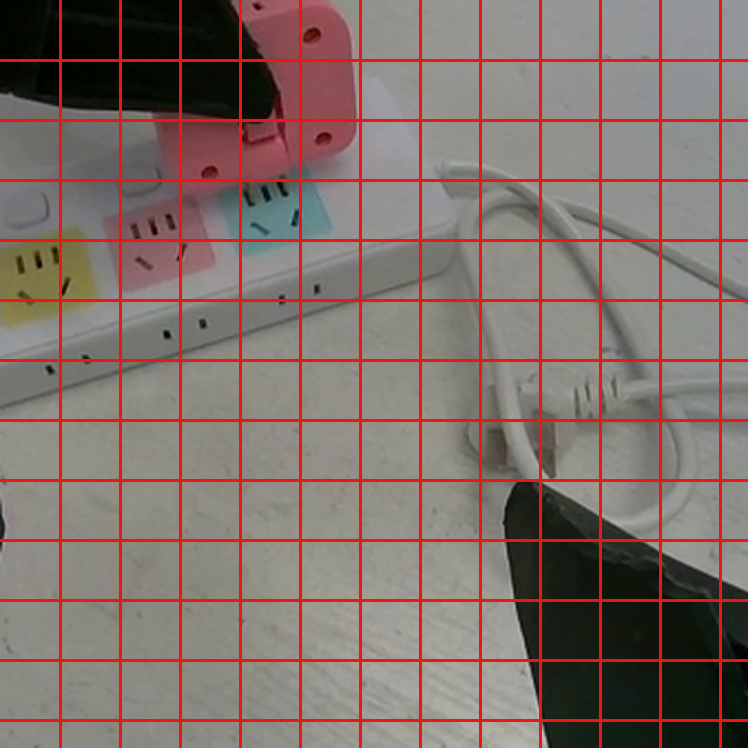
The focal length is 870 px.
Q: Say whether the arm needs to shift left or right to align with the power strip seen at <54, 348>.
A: The answer is left.
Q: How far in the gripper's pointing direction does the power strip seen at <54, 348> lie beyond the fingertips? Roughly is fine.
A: I'd say 12 centimeters.
